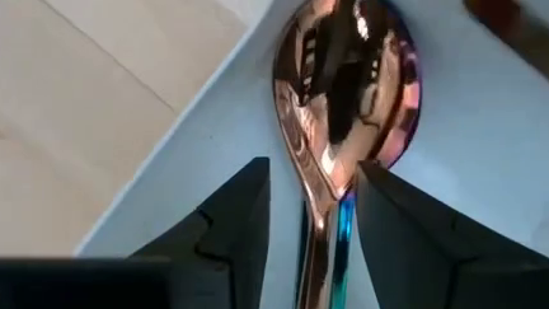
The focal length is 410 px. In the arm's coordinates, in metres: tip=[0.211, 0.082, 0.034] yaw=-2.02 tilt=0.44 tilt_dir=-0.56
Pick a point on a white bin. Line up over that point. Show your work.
White bin: pixel (467, 162)
Spot straight below the gripper: (302, 167)
Offset right in the image ~ 0.064 m
Offset up in the image ~ 0.001 m
Image right, in the arm's axes = (cos(yaw), sin(yaw)) = (cos(-2.02), sin(-2.02)) = (-0.434, -0.901)
Image up, in the arm's axes = (-sin(yaw), cos(yaw)) = (0.901, -0.434)
Move = offset right * image right + offset up * image up = 0.064 * (-0.434, -0.901) + 0.001 * (0.901, -0.434) = (-0.027, -0.058) m
Target = tip + move = (0.211, 0.082) + (-0.027, -0.058) = (0.184, 0.024) m
Distance to move = sqrt((-0.027)**2 + (-0.058)**2) = 0.064 m
Lined up before the move (within 0.02 m)? 0.064 >= 0.02, so no
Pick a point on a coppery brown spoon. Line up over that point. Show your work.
Coppery brown spoon: pixel (346, 98)
Spot straight below the gripper: (302, 167)
Offset right in the image ~ 0.014 m
Offset up in the image ~ 0.023 m
Image right, in the arm's axes = (cos(yaw), sin(yaw)) = (cos(-2.02), sin(-2.02)) = (-0.434, -0.901)
Image up, in the arm's axes = (-sin(yaw), cos(yaw)) = (0.901, -0.434)
Move = offset right * image right + offset up * image up = 0.014 * (-0.434, -0.901) + 0.023 * (0.901, -0.434) = (0.015, -0.023) m
Target = tip + move = (0.211, 0.082) + (0.015, -0.023) = (0.226, 0.059) m
Distance to move = sqrt(0.015**2 + (-0.023)**2) = 0.027 m
Lined up before the move (within 0.02 m)? 0.027 >= 0.02, so no
